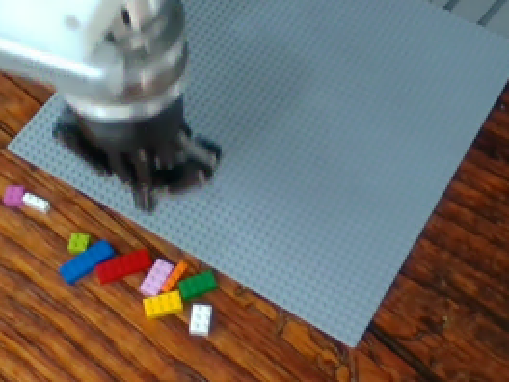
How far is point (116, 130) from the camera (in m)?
0.570
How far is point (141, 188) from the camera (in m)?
0.682
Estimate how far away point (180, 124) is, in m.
0.607
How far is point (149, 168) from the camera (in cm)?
63.8
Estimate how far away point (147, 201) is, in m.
0.695
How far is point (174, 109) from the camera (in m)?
0.587
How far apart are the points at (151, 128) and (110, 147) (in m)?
0.061
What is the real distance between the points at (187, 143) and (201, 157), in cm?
1.5
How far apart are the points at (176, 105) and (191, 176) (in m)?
0.068
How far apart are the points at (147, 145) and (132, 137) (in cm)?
3.8
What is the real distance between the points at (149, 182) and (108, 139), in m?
0.091
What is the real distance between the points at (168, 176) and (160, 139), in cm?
5.2
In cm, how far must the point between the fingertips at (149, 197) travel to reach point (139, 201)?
1.5
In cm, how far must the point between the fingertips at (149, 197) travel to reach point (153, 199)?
1.5
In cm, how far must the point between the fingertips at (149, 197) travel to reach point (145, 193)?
2.8
